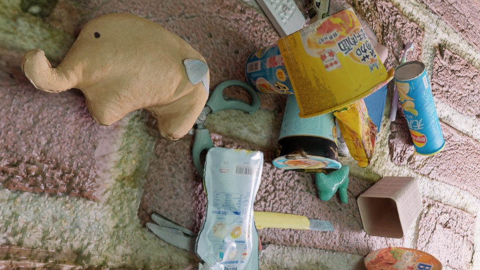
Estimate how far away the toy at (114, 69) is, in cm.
60.2
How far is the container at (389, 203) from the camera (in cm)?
102.4
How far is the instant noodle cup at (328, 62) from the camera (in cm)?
68.2
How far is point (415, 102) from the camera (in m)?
1.065
